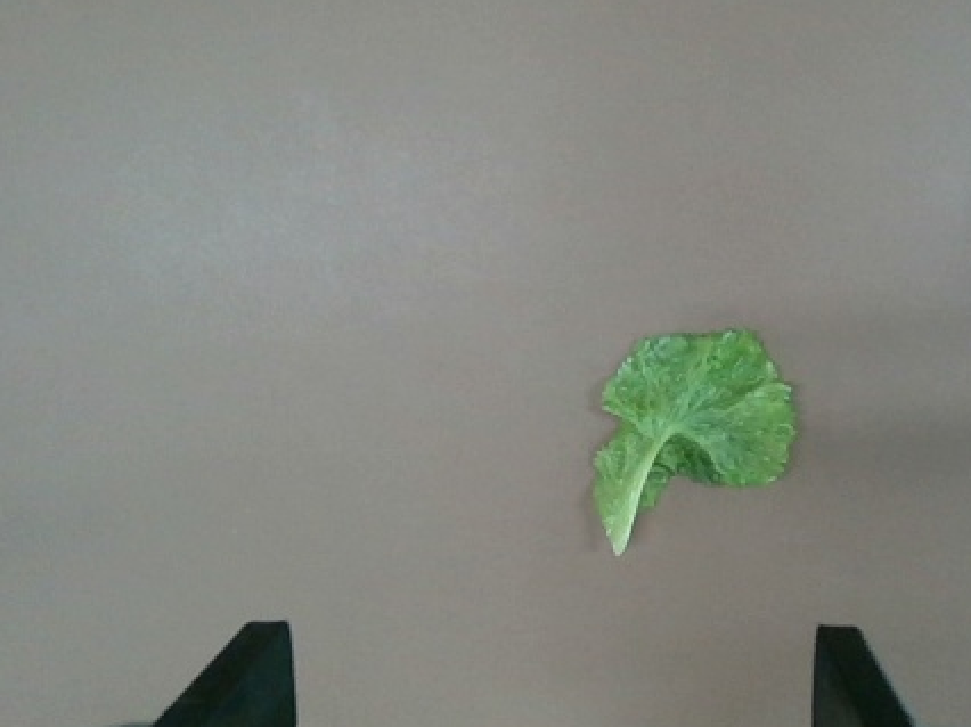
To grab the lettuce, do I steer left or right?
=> That's right.
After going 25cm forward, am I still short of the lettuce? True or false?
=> true
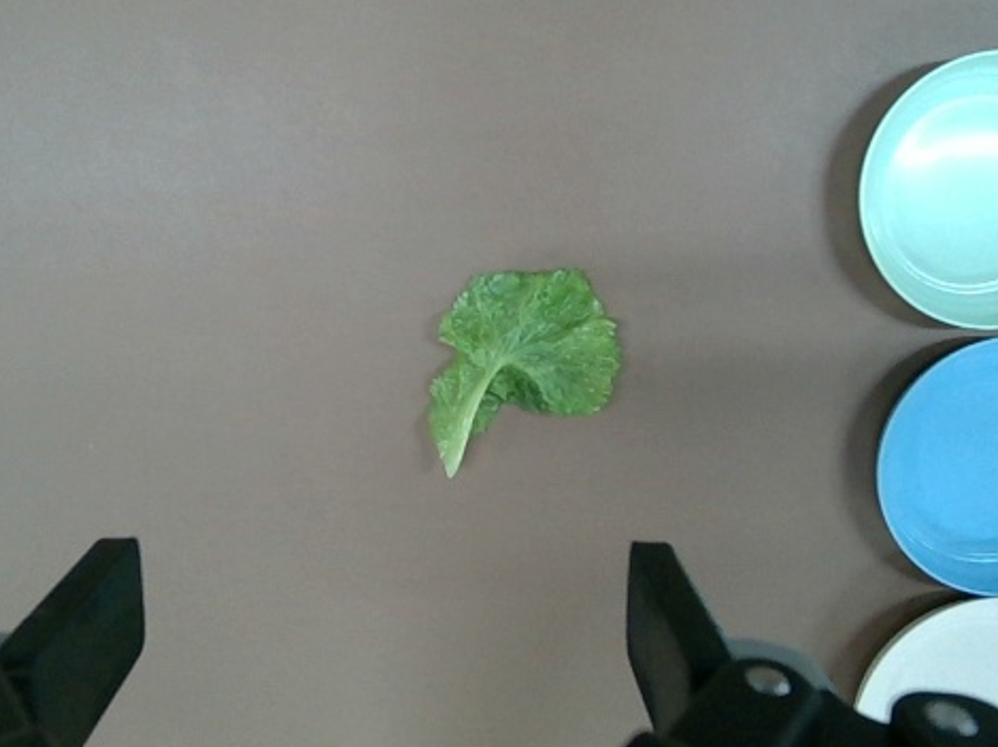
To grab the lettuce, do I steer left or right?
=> That's right.
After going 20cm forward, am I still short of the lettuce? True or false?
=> true
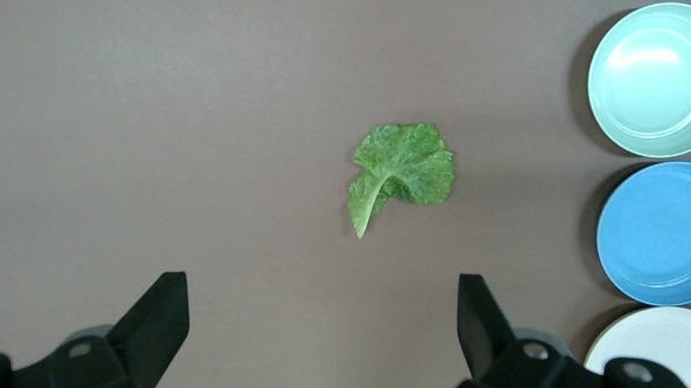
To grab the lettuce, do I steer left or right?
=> That's right.
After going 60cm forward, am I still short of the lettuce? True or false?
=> false
